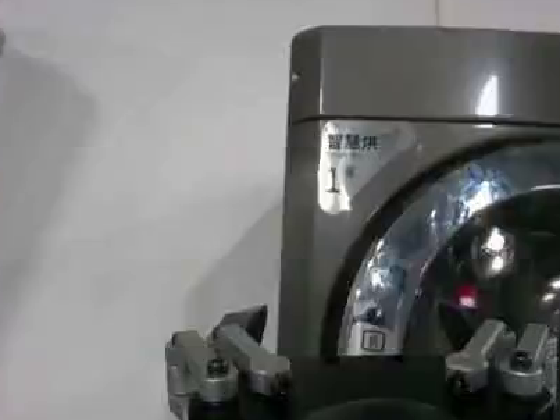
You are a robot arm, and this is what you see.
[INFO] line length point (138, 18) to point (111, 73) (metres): 0.20
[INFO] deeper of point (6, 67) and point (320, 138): point (6, 67)
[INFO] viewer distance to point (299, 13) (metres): 1.45
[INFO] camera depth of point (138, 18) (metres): 1.47
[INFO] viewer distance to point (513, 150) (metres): 0.55
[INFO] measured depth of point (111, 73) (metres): 1.43
